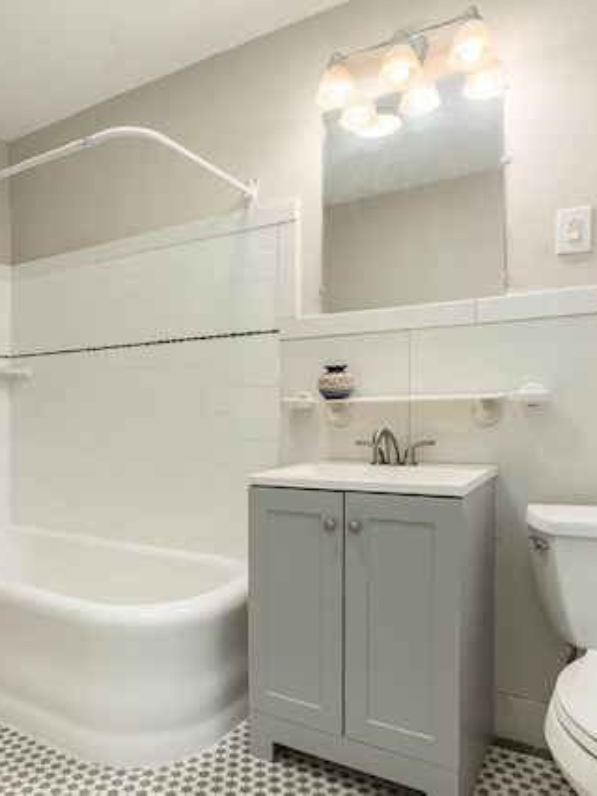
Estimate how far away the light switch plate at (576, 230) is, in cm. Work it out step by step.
Opposite edges: (574, 207), (574, 254)
Real size ≈ 14.0 cm
Size in the image = 254 − 207 = 47 px
Focal length ≈ 610 px
Distance = focal length × real size ÷ size in the image = 610 × 14.0 ÷ 47 = 181.7 cm
